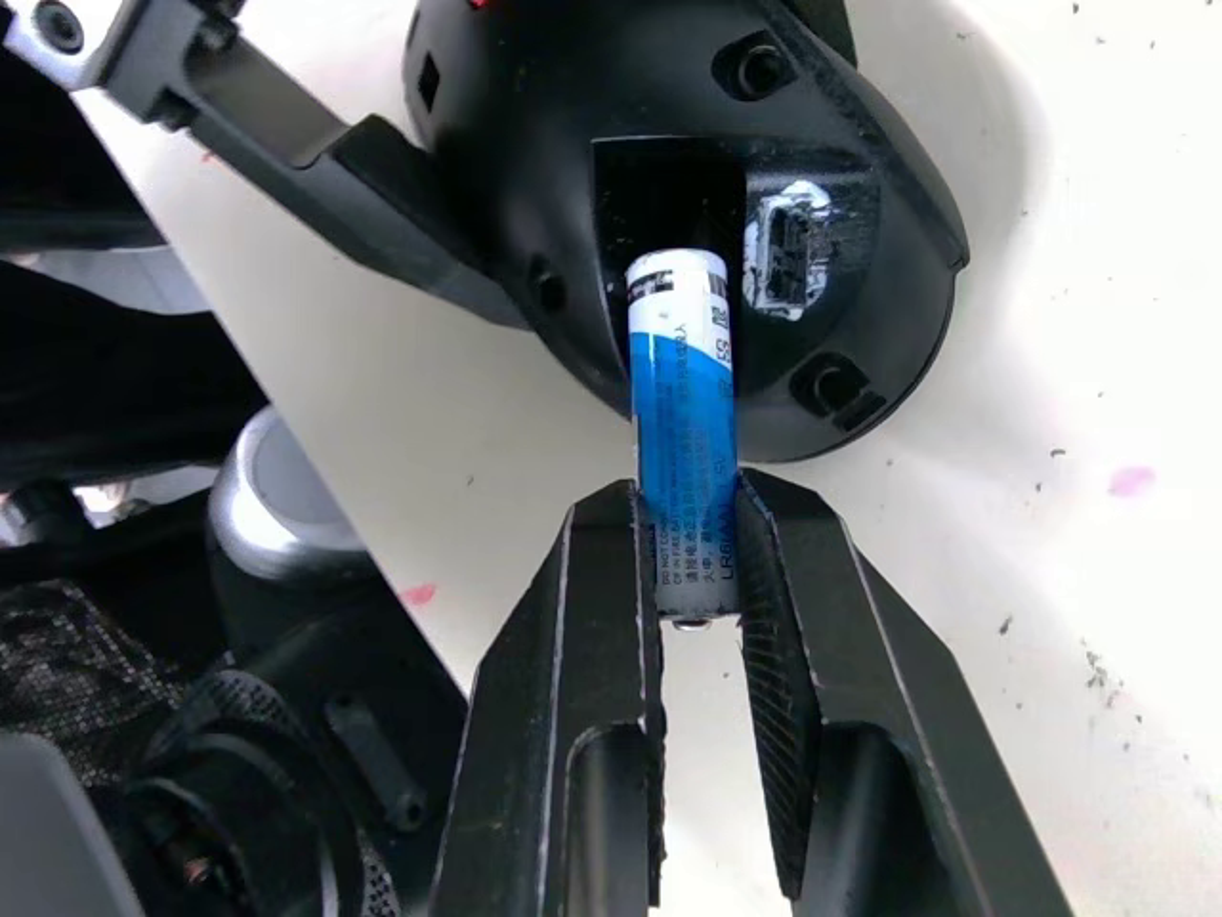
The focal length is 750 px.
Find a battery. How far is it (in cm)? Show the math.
Location: (680, 352)
Opposite edges: (676, 249), (694, 619)
Size in the image = √((694 − 676)² + (619 − 249)²) = 370 px
Physical size ≈ 4.7 cm
Depth = focal length × physical size ÷ size in the image = 750 × 4.7 ÷ 370 = 9.5 cm
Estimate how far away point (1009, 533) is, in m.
0.114
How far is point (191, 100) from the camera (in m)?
0.102
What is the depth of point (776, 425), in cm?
10.8
